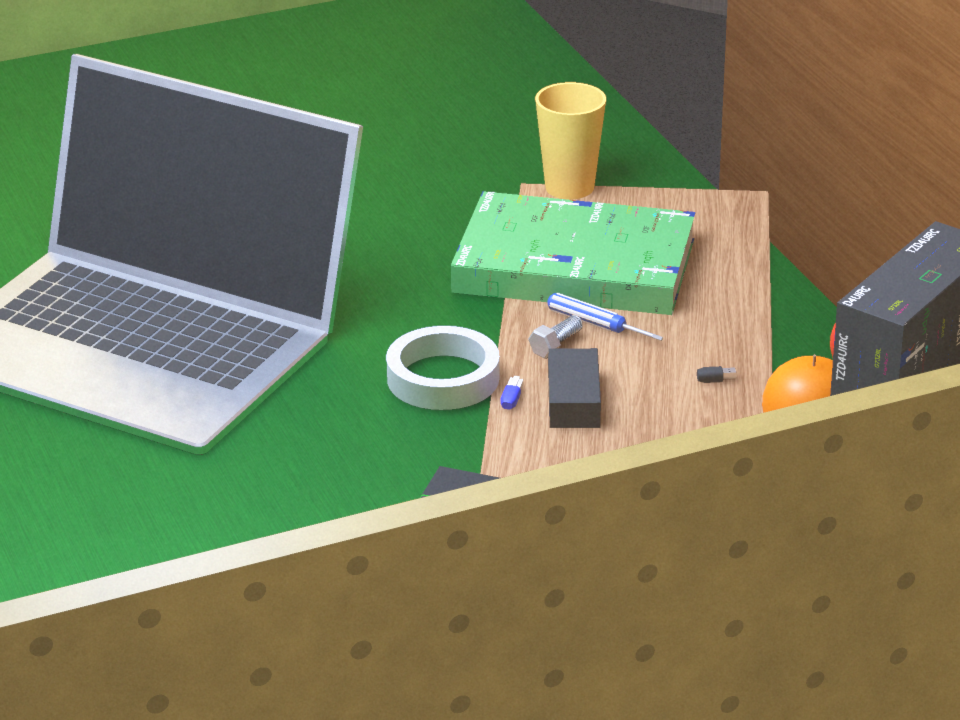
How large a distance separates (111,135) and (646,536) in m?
1.115

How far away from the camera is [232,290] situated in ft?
8.025

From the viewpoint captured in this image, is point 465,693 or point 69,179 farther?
point 69,179

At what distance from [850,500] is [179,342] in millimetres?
977

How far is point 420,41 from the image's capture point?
2938mm

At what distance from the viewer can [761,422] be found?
1509 mm

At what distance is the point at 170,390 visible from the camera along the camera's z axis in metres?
2.328

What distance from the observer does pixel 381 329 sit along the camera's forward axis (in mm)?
2433

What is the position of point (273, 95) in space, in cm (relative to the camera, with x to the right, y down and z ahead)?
(-22.1, -28.3, 283.1)

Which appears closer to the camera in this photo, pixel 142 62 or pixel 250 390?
pixel 250 390

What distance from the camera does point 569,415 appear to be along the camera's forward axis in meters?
2.282

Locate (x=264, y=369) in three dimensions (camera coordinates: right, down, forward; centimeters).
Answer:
(-19.2, 0.8, 235.6)

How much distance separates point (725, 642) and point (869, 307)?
562 mm

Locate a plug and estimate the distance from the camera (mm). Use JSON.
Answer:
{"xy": [715, 374], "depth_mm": 2341}

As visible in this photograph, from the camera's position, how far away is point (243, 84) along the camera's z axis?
2853mm

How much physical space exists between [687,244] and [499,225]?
18.0 cm

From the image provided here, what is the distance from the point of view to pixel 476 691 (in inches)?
59.54

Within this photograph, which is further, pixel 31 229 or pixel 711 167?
pixel 711 167
